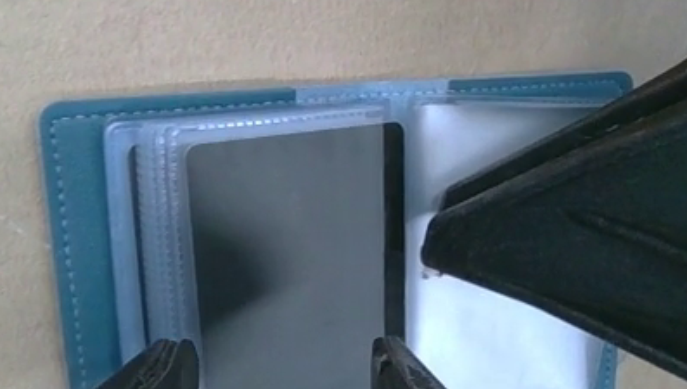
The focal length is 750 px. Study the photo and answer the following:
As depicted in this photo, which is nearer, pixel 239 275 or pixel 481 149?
pixel 239 275

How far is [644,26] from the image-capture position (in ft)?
0.756

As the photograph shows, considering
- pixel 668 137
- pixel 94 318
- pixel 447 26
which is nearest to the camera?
pixel 668 137

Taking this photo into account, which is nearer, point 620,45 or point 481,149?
point 481,149

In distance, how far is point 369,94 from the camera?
7.44 inches

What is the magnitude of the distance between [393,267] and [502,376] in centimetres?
5.3

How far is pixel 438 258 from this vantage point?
0.175 meters

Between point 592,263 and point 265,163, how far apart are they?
0.075 meters

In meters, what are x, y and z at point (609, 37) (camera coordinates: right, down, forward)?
(0.079, -0.046, 0.225)

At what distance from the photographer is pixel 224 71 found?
0.566ft

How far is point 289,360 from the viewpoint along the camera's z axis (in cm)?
18.1

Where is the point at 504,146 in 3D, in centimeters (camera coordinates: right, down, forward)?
(4.5, -1.3, 21.0)

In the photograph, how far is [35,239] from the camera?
16.0 cm

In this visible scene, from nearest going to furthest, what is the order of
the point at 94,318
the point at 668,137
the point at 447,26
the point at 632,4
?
the point at 668,137 → the point at 94,318 → the point at 447,26 → the point at 632,4

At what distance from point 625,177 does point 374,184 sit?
0.058m

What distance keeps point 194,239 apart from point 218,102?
0.032m

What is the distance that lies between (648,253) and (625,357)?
11.6cm

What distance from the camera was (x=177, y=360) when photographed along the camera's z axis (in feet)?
0.412

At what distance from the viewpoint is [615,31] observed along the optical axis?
22.5 centimetres

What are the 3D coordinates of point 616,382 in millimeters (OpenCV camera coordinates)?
(95, 66, 259)

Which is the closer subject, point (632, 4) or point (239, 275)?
point (239, 275)

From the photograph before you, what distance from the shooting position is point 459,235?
0.562 feet

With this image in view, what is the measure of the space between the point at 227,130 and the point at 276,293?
40mm
